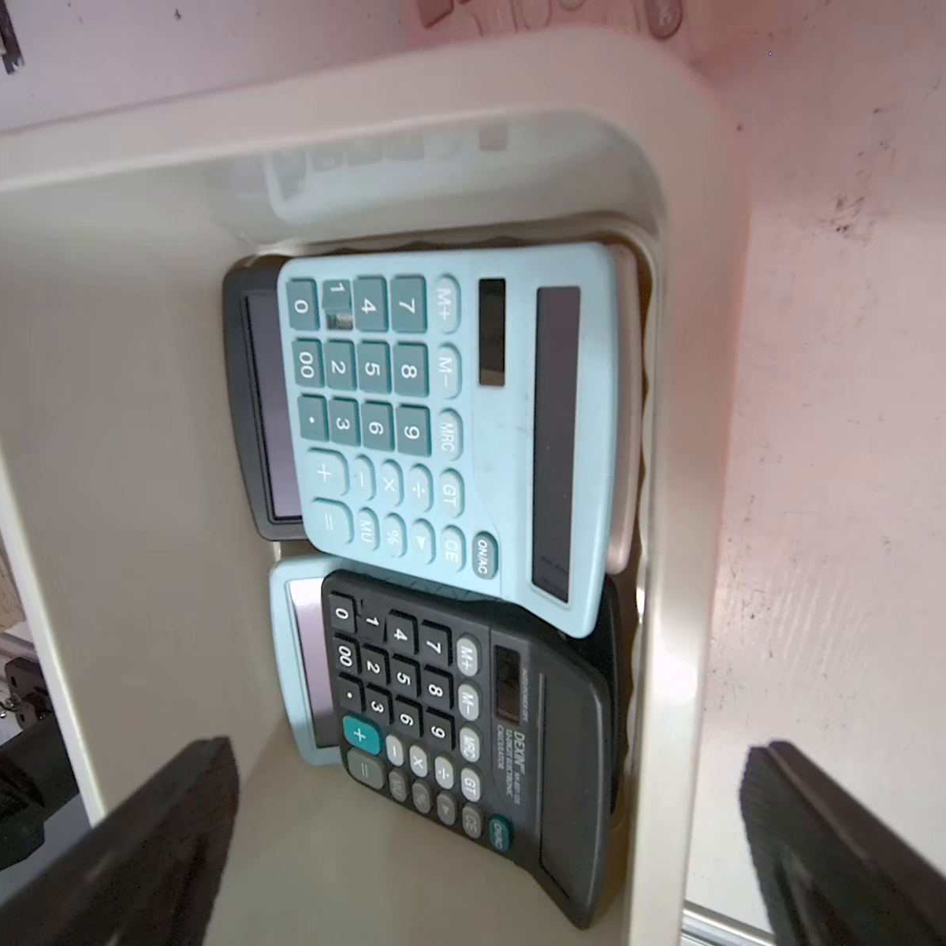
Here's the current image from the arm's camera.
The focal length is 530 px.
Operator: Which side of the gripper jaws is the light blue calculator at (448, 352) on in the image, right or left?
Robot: left
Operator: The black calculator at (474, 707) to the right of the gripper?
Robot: No
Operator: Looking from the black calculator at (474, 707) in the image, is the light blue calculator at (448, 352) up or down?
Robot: up
